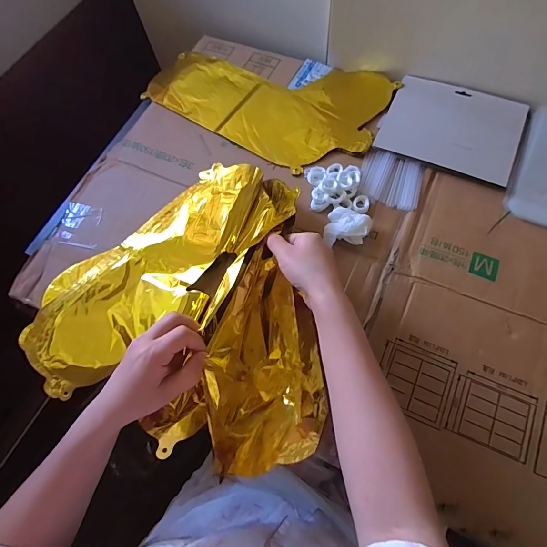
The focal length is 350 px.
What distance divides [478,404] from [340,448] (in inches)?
7.24

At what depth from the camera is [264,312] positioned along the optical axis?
429 mm

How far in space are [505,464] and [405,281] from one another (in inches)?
8.91

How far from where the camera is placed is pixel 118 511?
0.763 metres

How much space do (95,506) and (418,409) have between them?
2.457 ft

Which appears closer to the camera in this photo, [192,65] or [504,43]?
[504,43]

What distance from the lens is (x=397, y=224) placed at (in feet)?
1.612

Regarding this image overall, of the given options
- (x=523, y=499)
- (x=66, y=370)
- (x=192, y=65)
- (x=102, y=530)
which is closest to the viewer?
(x=523, y=499)

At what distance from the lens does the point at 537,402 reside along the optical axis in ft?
1.303

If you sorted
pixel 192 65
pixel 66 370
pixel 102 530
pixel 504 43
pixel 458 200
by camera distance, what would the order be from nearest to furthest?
pixel 66 370, pixel 458 200, pixel 504 43, pixel 192 65, pixel 102 530

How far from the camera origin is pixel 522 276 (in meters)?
0.450

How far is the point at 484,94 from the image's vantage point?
1.832 feet

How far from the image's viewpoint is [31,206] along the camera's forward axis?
3.286ft

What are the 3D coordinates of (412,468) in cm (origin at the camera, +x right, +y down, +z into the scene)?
(11.8, 16.5, 29.5)

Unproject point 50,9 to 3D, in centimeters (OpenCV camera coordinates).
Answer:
(-51.6, -61.2, 81.2)

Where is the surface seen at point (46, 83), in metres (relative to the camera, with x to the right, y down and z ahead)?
(-0.524, -0.439, 0.809)

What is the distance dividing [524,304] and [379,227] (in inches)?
7.88

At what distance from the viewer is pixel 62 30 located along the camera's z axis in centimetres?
78.1

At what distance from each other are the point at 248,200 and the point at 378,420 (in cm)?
31.8

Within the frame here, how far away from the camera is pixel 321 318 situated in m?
0.352

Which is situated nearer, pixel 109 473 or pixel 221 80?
pixel 221 80

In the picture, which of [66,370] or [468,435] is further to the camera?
[66,370]

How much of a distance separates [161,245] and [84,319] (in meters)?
0.140
